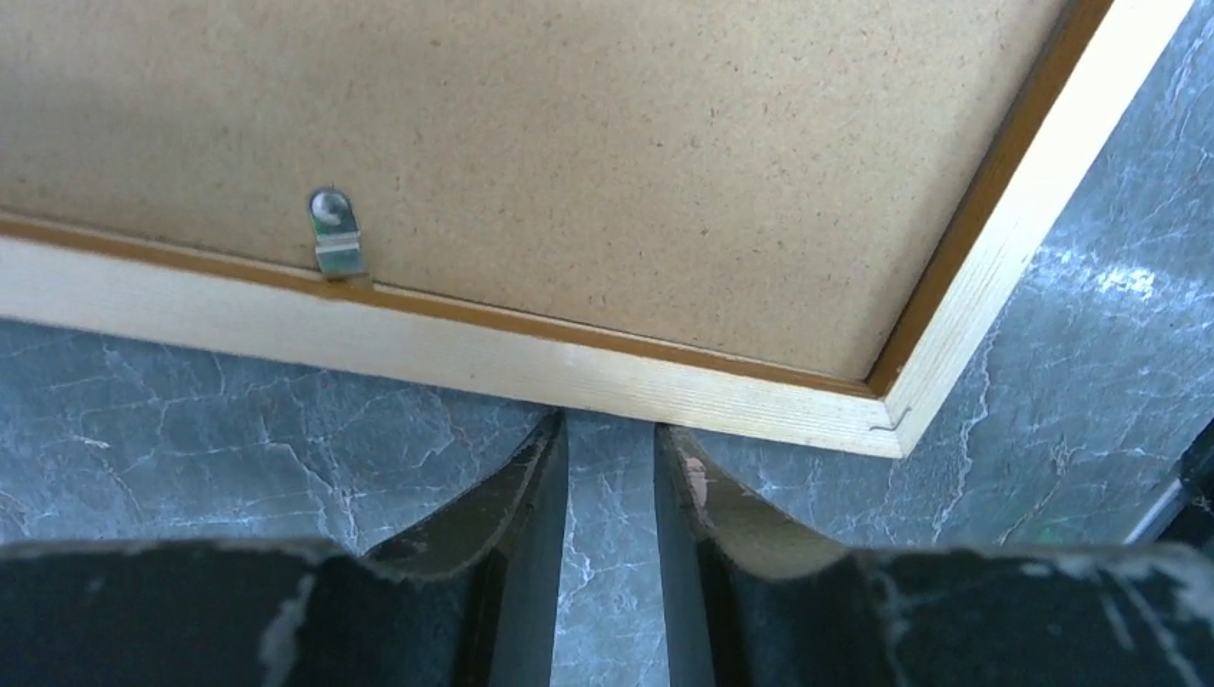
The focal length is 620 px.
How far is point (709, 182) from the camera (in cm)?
11.6
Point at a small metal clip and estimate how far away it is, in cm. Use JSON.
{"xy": [340, 251], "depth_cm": 11.1}
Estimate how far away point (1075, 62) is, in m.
0.107
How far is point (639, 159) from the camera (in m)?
0.112
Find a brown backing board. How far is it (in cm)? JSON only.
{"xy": [591, 156], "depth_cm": 11.1}
